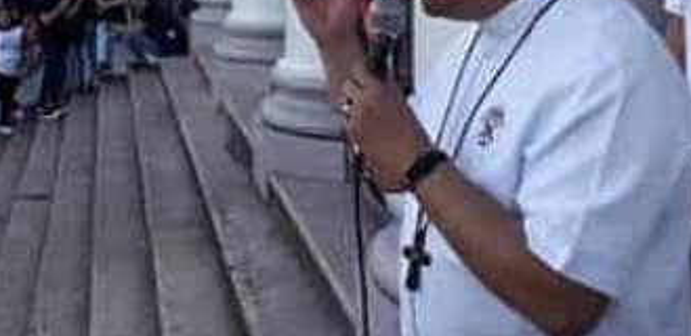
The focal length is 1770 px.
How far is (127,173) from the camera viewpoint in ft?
39.6

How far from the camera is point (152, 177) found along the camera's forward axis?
435 inches

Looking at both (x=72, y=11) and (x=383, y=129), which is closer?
(x=383, y=129)

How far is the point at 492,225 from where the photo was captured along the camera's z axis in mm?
2182

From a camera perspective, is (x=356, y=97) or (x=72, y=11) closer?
(x=356, y=97)

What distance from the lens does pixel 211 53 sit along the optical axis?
1452 centimetres

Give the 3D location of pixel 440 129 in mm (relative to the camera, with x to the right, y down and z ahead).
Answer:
(128, -53, 2420)

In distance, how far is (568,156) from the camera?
2.18 metres

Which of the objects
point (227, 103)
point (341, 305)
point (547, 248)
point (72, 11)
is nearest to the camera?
point (547, 248)

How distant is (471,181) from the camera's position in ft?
7.40

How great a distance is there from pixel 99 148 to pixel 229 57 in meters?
2.35

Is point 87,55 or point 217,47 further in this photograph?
point 87,55

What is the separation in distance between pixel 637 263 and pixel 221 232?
620 centimetres

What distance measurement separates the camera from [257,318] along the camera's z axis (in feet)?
21.5

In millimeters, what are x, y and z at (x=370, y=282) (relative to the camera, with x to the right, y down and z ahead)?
(76, 352, 5499)

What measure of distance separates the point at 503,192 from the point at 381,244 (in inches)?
123

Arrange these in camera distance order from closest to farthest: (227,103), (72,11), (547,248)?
1. (547,248)
2. (227,103)
3. (72,11)

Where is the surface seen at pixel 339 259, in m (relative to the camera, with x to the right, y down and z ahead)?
(-0.02, 0.34, 6.61)

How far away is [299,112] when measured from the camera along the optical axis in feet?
27.8

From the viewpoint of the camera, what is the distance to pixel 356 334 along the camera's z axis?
5.87 m

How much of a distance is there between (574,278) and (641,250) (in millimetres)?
98

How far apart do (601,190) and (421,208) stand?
0.90 feet

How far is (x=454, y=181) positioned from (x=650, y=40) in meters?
0.31
